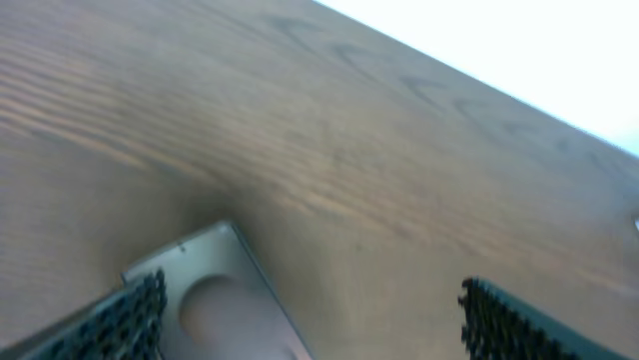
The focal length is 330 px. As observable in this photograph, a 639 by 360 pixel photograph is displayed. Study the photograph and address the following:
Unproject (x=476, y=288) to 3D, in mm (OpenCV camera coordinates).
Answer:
(42, 29, 88)

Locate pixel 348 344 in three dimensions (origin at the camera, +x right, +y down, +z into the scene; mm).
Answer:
(20, 121, 239)

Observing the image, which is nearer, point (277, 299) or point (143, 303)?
point (143, 303)

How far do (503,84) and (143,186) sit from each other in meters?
0.607

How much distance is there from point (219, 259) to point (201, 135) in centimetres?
11.4

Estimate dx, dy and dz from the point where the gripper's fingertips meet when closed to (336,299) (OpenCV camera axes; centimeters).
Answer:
(1.3, 5.9, 15.8)

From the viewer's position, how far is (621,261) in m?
0.465

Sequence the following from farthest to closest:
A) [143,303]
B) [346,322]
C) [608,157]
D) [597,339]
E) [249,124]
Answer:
[608,157]
[597,339]
[249,124]
[346,322]
[143,303]

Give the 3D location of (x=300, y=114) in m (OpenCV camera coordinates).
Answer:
(-0.023, -0.069, 0.341)

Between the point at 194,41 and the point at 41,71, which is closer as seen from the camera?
the point at 41,71

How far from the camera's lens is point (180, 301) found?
19.9 centimetres

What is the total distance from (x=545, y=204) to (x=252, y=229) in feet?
1.392

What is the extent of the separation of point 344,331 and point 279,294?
0.057 meters

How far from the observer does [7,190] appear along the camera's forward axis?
19.9 cm

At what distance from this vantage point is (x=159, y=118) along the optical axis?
0.883 ft

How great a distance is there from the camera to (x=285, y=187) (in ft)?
0.941

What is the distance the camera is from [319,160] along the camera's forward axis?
12.58 inches

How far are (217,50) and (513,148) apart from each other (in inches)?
17.60

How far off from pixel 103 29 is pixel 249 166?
18.4 cm

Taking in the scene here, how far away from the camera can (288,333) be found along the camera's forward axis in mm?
215

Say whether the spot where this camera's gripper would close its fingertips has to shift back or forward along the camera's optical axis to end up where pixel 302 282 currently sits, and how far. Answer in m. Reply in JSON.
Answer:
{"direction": "forward", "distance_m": 0.153}

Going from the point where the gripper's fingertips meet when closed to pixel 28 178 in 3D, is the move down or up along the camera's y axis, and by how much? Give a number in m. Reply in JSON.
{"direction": "up", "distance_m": 0.035}

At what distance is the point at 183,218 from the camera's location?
0.772 ft

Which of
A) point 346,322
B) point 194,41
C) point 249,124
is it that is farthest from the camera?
point 194,41

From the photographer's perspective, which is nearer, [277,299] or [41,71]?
[277,299]

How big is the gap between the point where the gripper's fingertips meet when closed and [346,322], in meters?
0.170

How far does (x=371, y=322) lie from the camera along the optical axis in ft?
0.839
